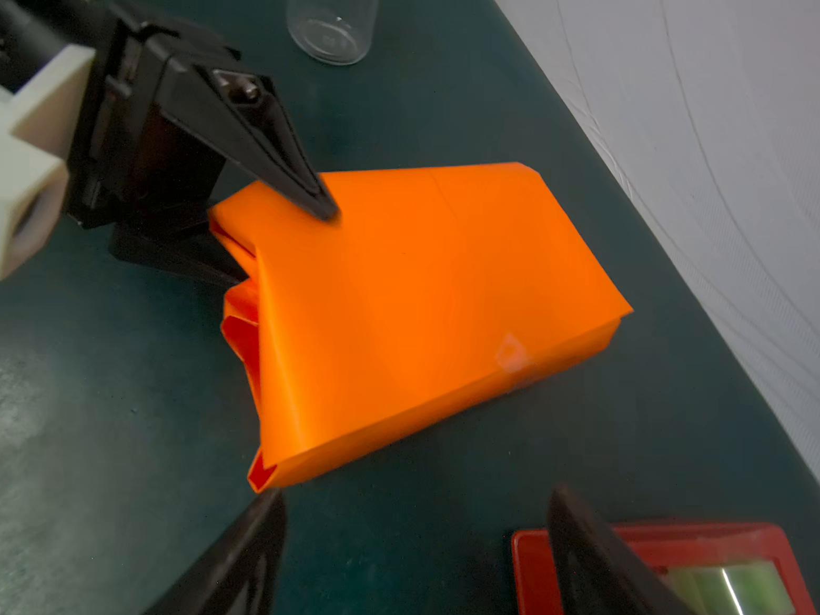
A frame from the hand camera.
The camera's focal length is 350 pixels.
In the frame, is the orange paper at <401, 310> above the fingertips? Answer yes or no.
Yes.
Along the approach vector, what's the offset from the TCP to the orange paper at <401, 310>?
96 millimetres along the approach axis.
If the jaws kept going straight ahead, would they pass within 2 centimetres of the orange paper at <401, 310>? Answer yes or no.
yes
